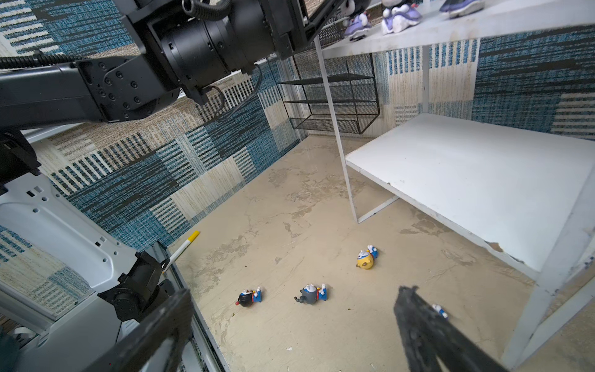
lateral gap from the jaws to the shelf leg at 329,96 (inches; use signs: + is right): +2.4
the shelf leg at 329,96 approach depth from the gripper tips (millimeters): 296
